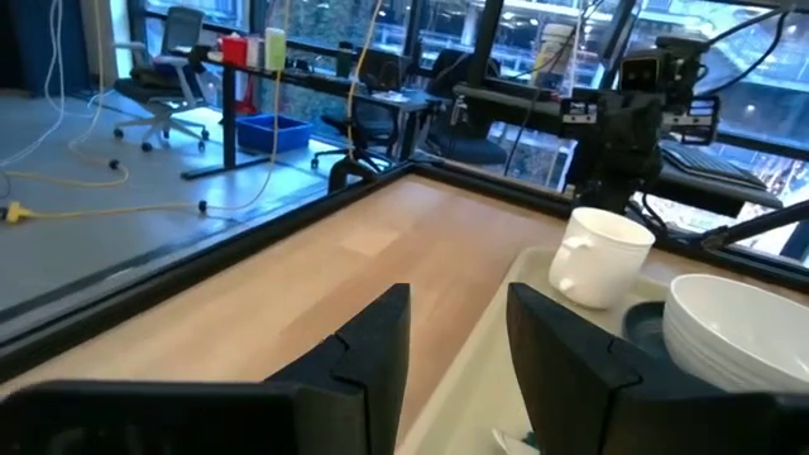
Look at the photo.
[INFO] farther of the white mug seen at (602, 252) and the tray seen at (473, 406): The white mug
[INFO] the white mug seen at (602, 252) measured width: 8.3 cm
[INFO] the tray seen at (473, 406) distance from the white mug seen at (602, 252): 21.7 cm
